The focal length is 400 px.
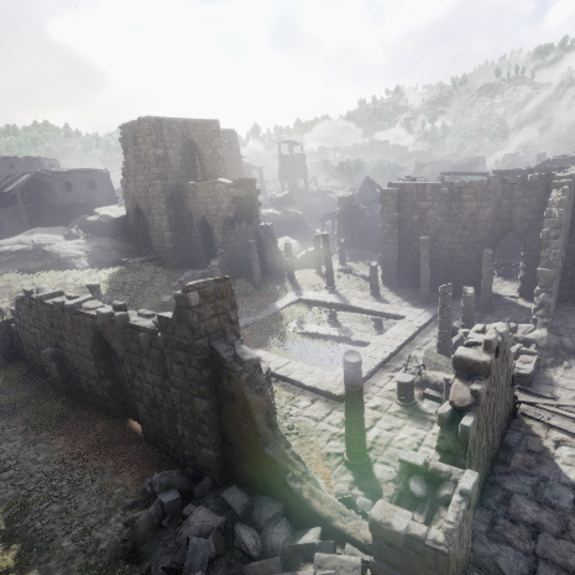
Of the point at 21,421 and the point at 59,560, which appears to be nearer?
the point at 59,560

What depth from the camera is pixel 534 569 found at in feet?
24.3

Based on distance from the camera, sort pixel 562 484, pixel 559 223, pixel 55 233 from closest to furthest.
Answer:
pixel 562 484
pixel 559 223
pixel 55 233

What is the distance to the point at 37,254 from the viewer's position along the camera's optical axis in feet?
99.7

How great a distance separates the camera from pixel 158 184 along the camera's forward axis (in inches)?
1158

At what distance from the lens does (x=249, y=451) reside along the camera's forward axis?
29.3ft

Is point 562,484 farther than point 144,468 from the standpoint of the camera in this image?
No

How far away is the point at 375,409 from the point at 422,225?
1525cm

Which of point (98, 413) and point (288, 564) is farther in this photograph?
point (98, 413)

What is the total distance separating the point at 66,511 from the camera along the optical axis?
10058mm

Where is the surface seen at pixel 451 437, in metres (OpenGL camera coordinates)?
(3.30, -2.99, -7.55)

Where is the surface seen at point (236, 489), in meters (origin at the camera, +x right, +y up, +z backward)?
(-1.14, -4.67, -9.11)

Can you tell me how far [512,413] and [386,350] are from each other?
5907 millimetres

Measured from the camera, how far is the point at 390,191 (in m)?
25.3

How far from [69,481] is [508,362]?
40.4 ft

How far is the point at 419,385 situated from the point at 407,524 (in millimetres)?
8948

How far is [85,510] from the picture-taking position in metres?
10.1

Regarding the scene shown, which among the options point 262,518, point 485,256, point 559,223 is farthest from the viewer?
point 485,256

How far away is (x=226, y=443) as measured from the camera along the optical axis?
9.54 metres

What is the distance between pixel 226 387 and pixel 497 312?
1727cm

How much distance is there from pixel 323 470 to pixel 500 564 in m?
4.74

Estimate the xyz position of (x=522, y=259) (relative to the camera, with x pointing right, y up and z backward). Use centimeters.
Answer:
(1353, 161, -2174)

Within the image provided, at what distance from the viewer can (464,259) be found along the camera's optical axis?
2379 cm
